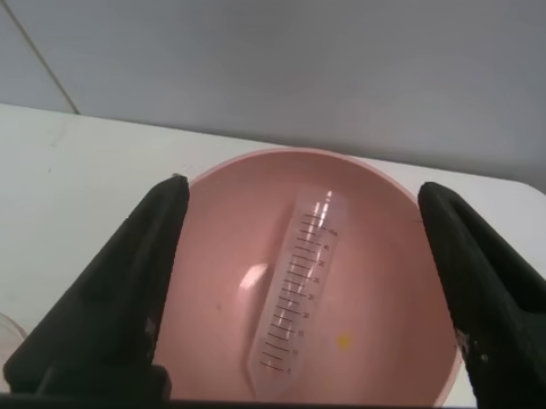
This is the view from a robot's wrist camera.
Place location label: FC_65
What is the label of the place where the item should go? FC_65
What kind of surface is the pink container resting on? It is resting on a plain white surface.
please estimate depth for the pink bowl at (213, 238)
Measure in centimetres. 21.4
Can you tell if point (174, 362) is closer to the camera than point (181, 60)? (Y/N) Y.
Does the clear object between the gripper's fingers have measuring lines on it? Yes, it has a row of dark measuring lines along it.
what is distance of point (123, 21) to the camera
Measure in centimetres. 22.3
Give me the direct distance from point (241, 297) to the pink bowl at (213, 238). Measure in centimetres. 4.3
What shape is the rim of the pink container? The rim of the pink container is round.
